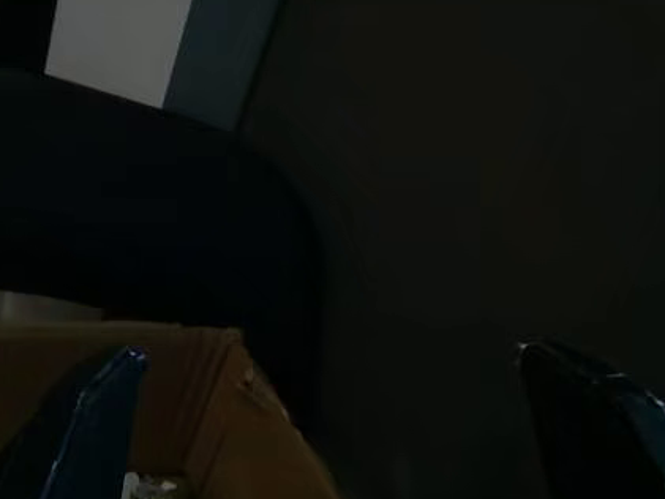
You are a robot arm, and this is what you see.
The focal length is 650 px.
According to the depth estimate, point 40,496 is 7 centimeters from the camera.
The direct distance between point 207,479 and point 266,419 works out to 11 centimeters.
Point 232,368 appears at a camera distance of 59 centimeters.
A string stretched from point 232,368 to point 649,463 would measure 54 centimeters.
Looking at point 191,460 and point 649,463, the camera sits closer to point 649,463.
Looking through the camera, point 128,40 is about 63 centimeters away.
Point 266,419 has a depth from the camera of 55 centimeters.
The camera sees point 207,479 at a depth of 60 centimeters.
